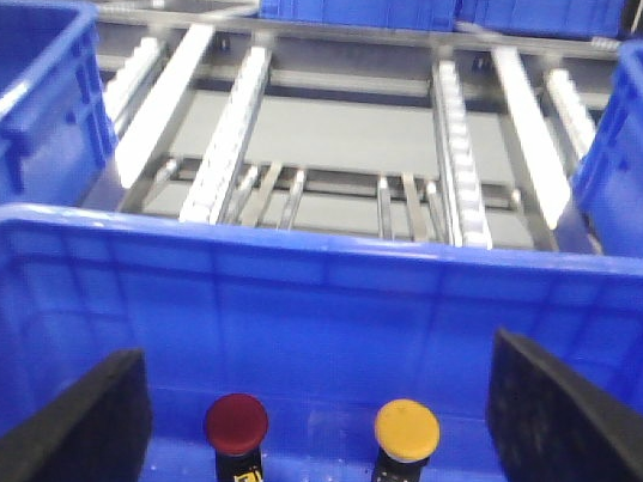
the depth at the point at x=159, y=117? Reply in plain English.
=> The point at x=159, y=117 sits about 29 inches away.
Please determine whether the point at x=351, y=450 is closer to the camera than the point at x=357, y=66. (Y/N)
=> Y
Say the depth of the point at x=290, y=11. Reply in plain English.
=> That's 50 inches.
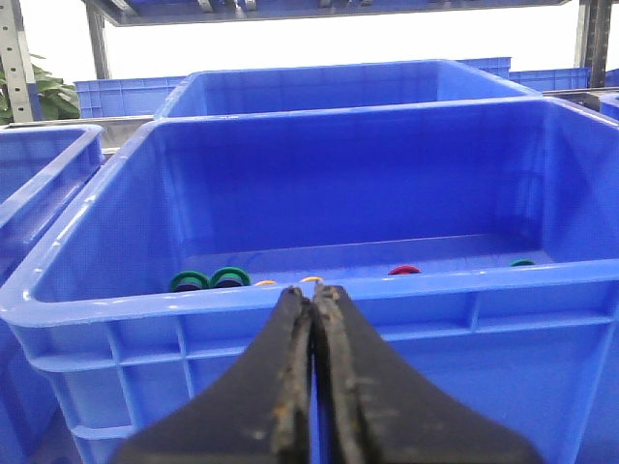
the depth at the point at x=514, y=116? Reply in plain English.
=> The point at x=514, y=116 sits about 20 inches away.
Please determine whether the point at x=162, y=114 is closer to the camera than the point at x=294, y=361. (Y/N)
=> N
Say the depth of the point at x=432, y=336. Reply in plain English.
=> That's 9 inches.
